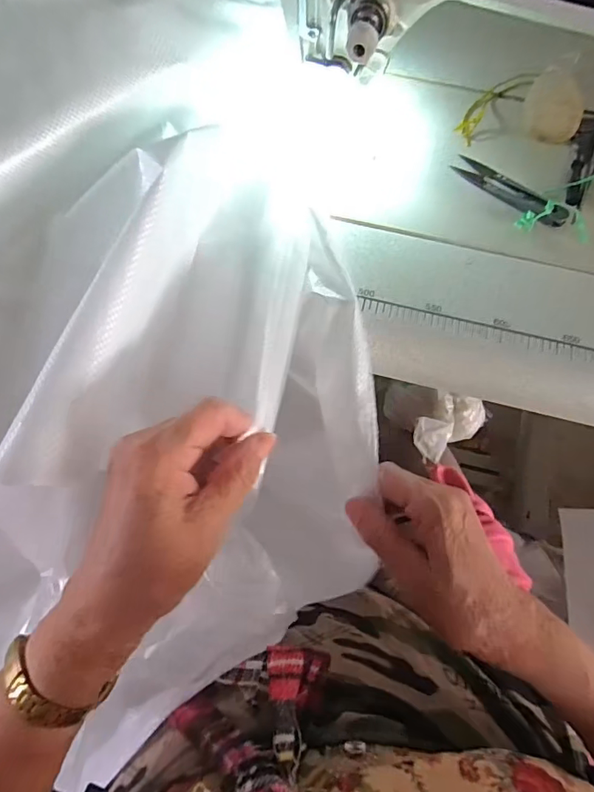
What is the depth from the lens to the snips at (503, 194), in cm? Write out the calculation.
Edges: (452, 165), (564, 224)
True size across the line of sight ≈ 10.2 cm
Size in the image = √((564 - 452)² + (224 - 165)²) = 127 px
Focal length ≈ 480 px
Distance = focal length × true size / size in the image = 480 × 10.2 / 127 = 38.6 cm
